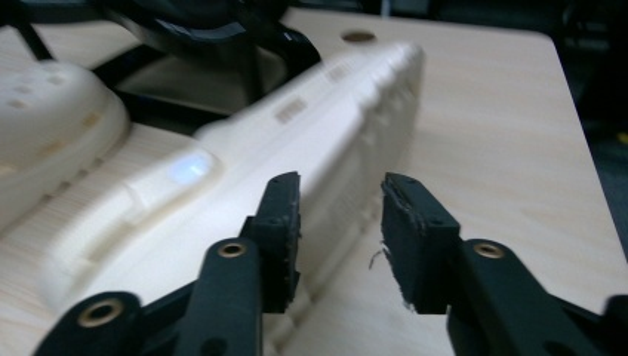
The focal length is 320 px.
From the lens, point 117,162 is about 11.0 in away.
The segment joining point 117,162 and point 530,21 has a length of 50.6 in.
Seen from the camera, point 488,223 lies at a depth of 8.8 in.
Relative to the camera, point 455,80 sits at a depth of 14.1 in.
